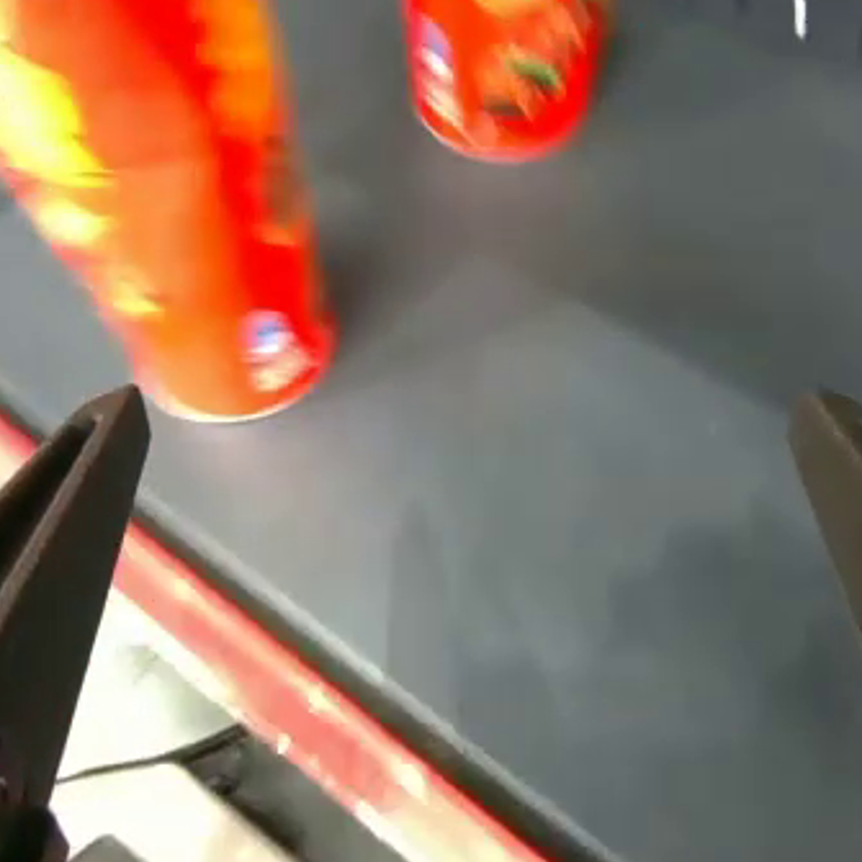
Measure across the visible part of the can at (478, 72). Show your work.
True size ~ 6.7 cm
Endpoints: (410, 72), (598, 72)
Size in pixels = 598 - 410 = 188 px
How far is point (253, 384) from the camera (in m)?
0.256
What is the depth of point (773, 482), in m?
0.256
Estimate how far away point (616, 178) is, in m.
0.311
